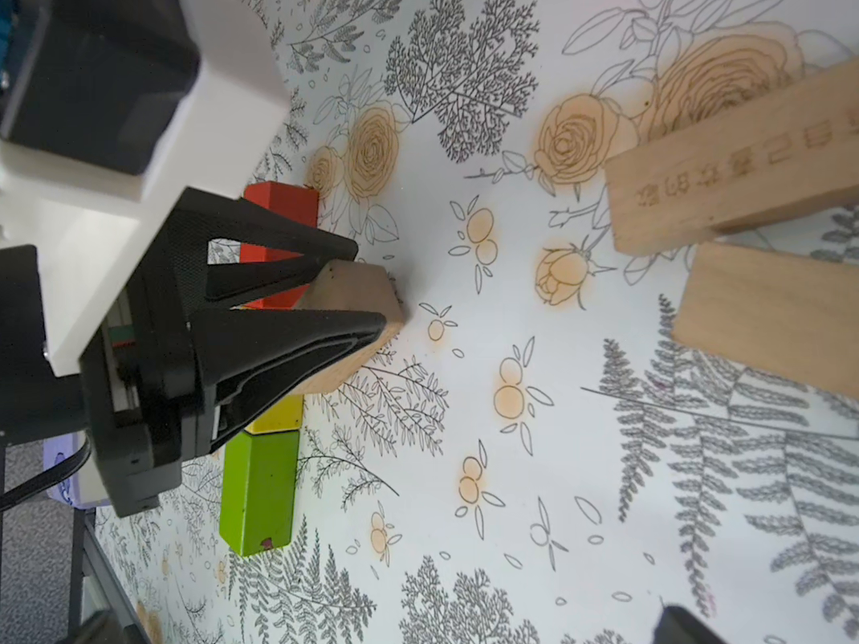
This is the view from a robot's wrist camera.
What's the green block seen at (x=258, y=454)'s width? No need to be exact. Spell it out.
Thirty-eight millimetres.
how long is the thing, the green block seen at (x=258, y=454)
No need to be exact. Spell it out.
Sixty-one millimetres.
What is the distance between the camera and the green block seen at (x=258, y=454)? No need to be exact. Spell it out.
Two hundred eighty-two millimetres.
